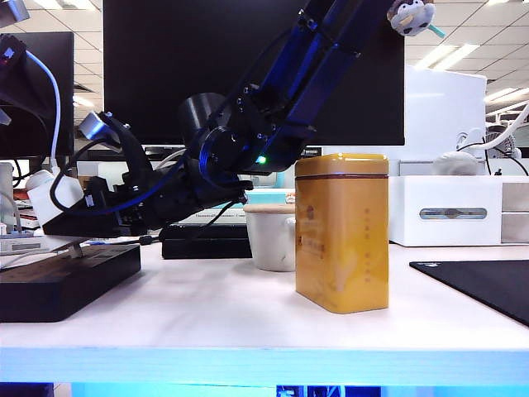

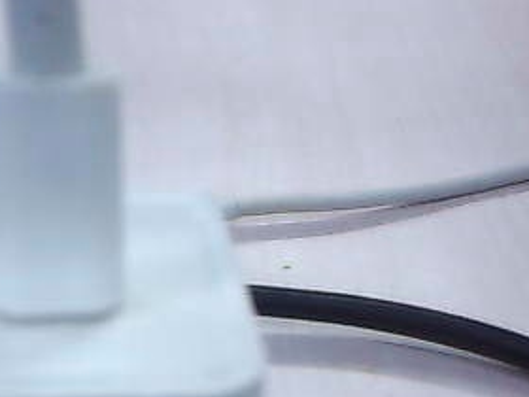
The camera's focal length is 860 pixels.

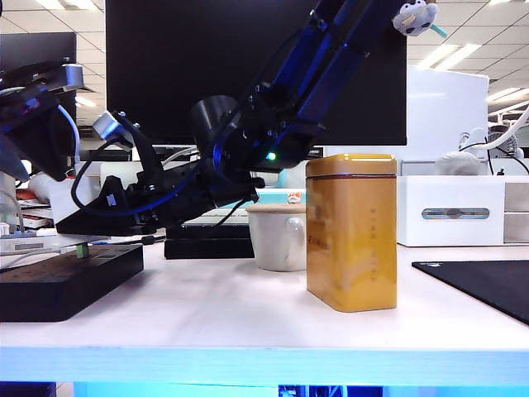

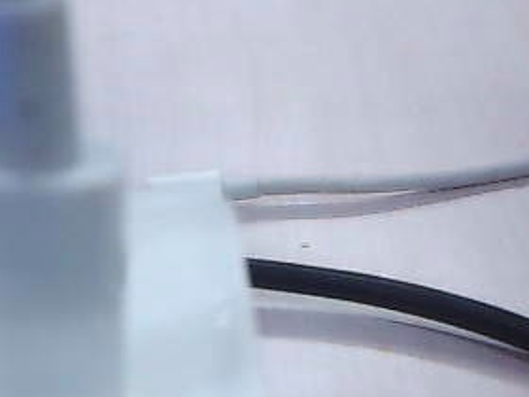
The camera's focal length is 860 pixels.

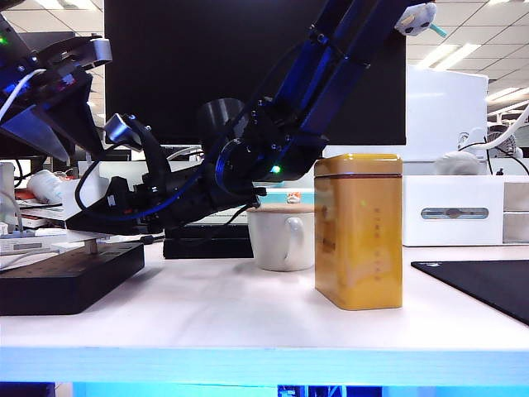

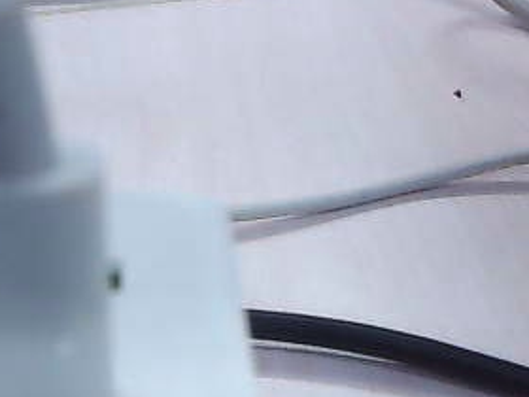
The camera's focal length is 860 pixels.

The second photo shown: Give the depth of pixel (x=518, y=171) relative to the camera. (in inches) 10
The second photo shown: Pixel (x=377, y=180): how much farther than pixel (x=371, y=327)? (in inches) 2
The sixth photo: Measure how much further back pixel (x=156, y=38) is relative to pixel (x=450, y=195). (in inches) 3
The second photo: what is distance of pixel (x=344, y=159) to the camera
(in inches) 10
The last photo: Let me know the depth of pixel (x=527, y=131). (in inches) 11
